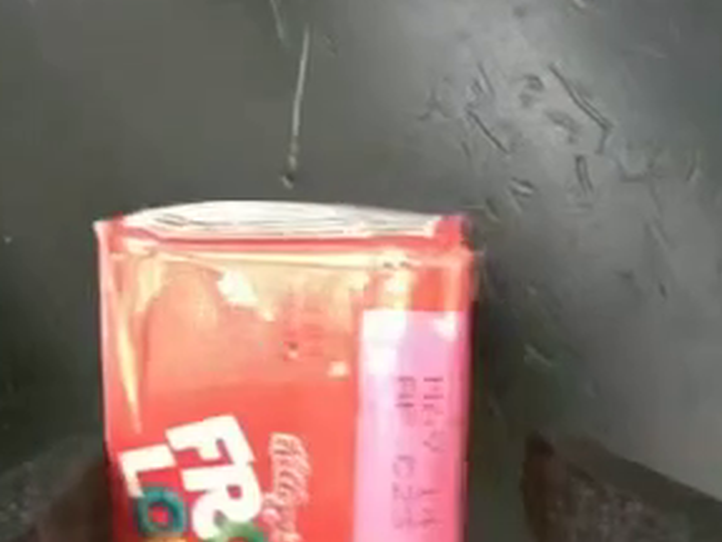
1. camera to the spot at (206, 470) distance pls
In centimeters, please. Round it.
About 9 cm
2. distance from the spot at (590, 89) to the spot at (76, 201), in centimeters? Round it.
About 13 cm
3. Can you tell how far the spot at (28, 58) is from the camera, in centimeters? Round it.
About 21 cm
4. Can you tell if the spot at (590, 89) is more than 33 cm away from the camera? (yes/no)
No
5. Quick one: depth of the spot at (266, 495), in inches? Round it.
About 3 in
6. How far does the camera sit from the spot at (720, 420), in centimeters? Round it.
About 20 cm
